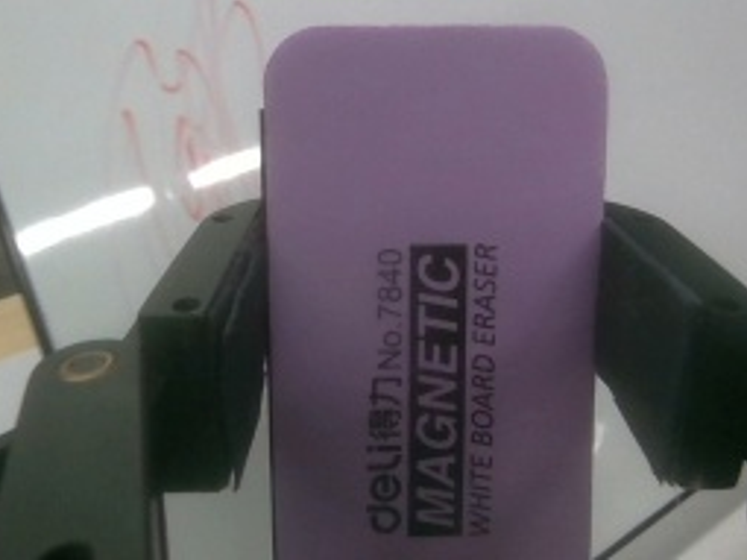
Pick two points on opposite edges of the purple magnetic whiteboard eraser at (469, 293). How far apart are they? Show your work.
Real size ≈ 4.6 cm
Endpoints: (270, 293), (593, 293)
Apparent size = 593 - 270 = 323 px
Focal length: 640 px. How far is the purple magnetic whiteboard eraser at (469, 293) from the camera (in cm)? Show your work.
Distance = focal length · real size / apparent size = 640 · 4.6 / 323 = 9.1 cm
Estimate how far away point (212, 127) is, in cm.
21.1
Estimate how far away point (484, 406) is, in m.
0.090
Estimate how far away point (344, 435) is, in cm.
9.1
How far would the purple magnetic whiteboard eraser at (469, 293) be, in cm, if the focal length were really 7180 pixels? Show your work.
Distance = focal length · real size / apparent size = 7180 · 4.6 / 323 = 102.3 cm
